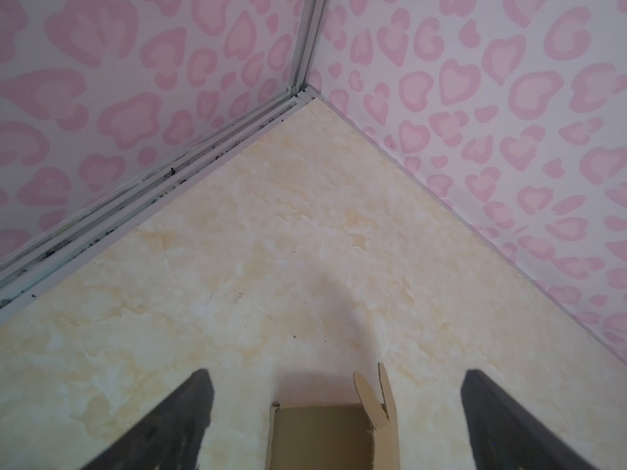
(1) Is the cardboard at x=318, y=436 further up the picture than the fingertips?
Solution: No.
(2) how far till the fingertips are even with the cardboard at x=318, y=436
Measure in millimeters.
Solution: Approximately 130 millimetres.
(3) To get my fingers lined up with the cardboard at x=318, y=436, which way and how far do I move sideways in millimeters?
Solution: Left 24 millimetres.
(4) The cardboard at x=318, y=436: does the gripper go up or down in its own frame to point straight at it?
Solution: Down.
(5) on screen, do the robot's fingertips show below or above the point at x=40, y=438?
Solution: Above.
